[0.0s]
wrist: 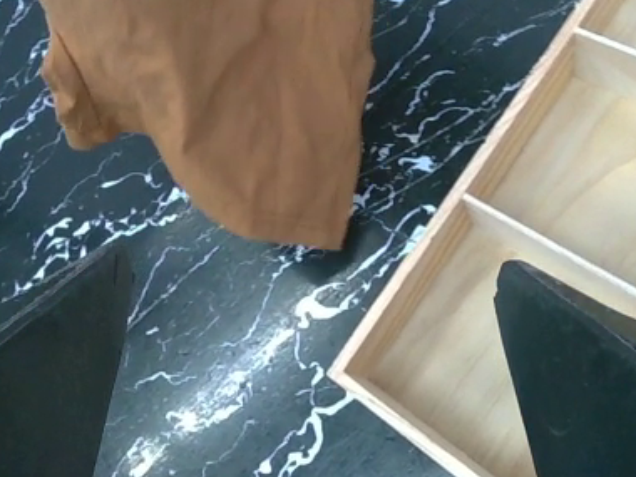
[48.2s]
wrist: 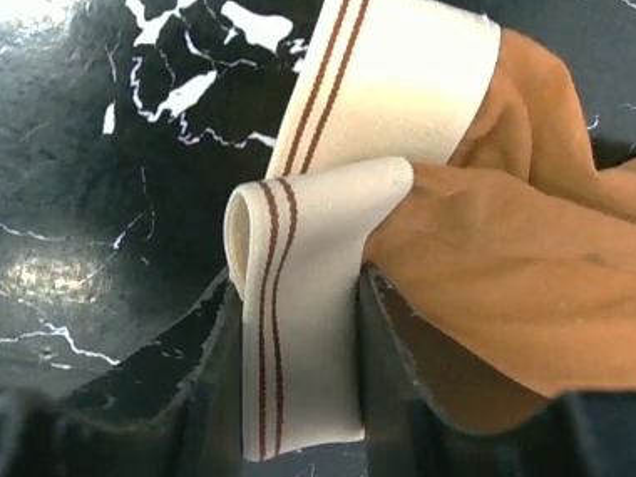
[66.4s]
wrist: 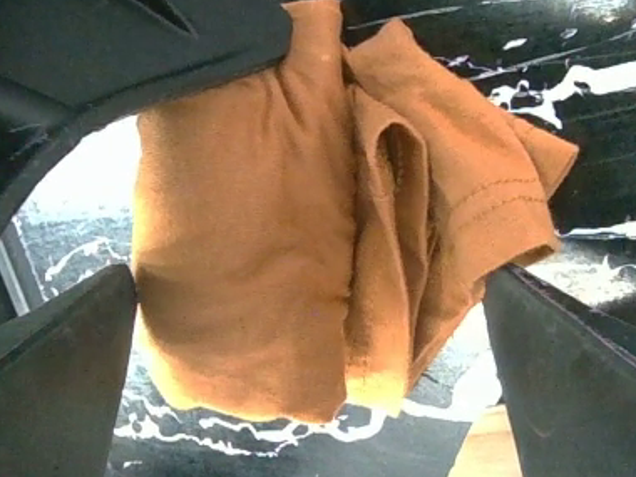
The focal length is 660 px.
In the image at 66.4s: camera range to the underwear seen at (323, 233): 14.7 cm.
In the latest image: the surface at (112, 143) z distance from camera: 22.0 cm.
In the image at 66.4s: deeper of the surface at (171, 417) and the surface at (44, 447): The surface at (171, 417).
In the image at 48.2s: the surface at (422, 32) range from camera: 12.9 cm.
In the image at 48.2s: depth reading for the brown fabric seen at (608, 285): 15.8 cm.
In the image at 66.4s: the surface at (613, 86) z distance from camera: 14.3 cm.
